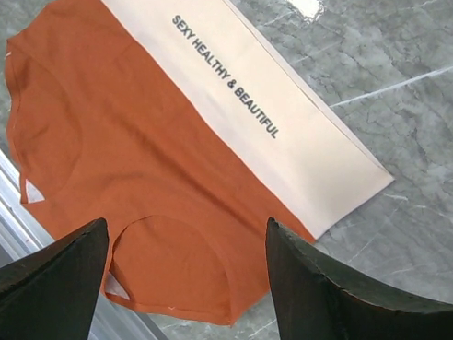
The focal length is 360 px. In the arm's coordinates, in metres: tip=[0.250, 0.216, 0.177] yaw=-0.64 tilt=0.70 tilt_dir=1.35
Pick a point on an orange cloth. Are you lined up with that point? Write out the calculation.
Orange cloth: pixel (113, 146)
Going straight down, the gripper lands at: (256, 159)
Gap right in the picture ≈ -0.133 m
Gap up in the picture ≈ 0.006 m
Picture right, in the arm's axes = (cos(yaw), sin(yaw)) = (cos(-0.64), sin(-0.64)) = (0.802, -0.597)
Picture up, in the arm's axes = (-sin(yaw), cos(yaw)) = (0.597, 0.802)
Move = gap right × picture right + gap up × picture up = -0.133 × (0.802, -0.597) + 0.006 × (0.597, 0.802) = (-0.103, 0.084) m
Goal = tip + move = (0.250, 0.216) + (-0.103, 0.084) = (0.147, 0.300) m
Length of the move = √((-0.103)² + 0.084²) = 0.133 m
Lined up (within 0.02 m)? 0.133 ≥ 0.02, so no
